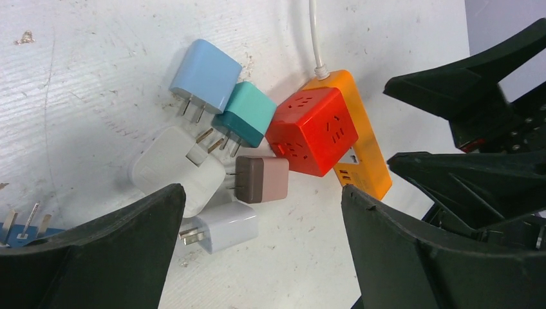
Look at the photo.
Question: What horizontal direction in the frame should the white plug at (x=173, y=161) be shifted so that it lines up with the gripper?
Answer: right

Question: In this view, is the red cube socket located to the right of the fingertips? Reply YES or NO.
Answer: YES

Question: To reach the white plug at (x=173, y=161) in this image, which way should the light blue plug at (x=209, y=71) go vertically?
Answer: down

